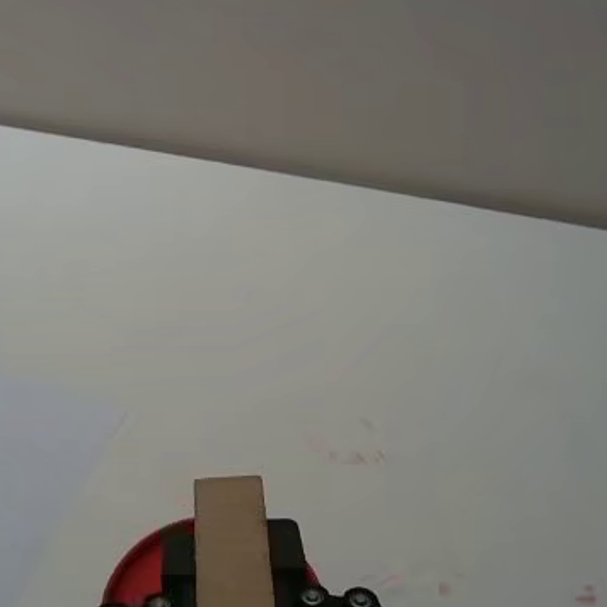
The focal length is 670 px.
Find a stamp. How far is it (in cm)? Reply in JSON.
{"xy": [232, 515], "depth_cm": 15.7}
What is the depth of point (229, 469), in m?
0.243
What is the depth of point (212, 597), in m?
0.145
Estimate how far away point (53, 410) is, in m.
0.256
